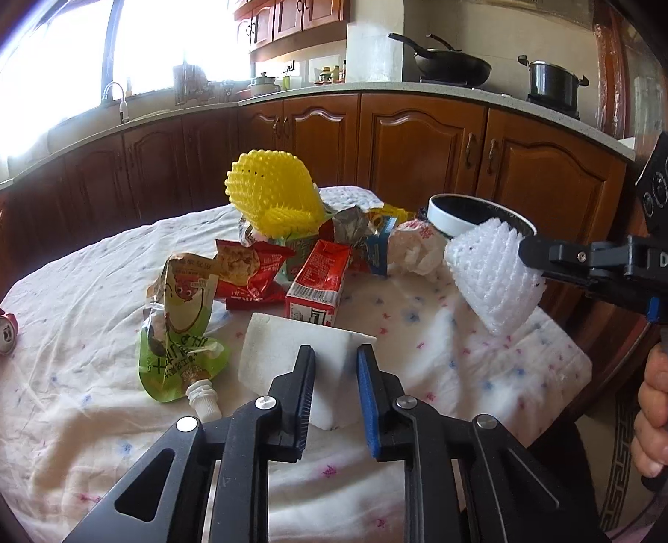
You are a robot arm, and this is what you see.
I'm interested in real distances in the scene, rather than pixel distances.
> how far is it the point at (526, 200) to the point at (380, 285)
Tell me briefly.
737 mm
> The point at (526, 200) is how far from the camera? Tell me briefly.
I'd say 684 mm.
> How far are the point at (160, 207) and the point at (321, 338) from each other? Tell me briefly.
That's roughly 1567 mm.
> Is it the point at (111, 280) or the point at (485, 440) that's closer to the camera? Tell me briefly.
Pretty sure it's the point at (485, 440).
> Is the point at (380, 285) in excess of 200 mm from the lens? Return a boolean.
True
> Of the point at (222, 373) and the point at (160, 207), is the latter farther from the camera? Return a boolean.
True
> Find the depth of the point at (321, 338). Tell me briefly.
127 mm.
